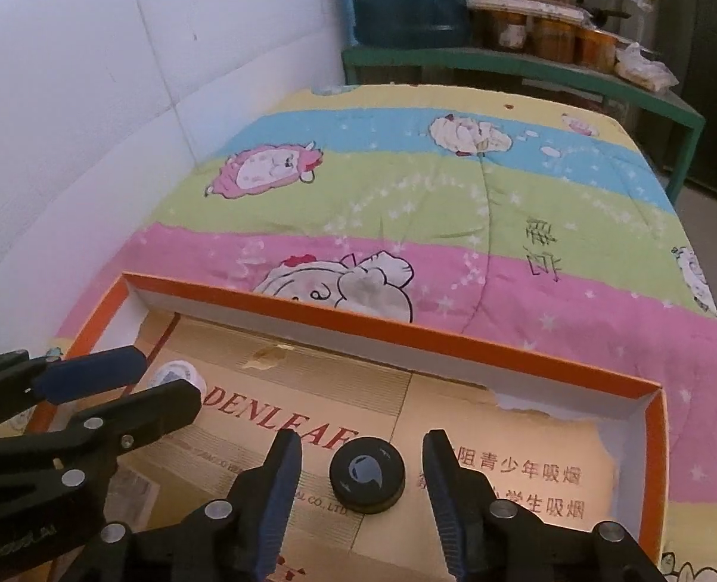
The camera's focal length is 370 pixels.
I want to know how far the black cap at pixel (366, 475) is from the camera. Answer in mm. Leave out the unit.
123

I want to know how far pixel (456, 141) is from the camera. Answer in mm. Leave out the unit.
329

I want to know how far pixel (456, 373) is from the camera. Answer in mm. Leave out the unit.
154

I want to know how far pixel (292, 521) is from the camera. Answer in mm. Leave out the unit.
123

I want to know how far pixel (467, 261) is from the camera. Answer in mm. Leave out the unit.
214

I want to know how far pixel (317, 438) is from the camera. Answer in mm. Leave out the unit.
149

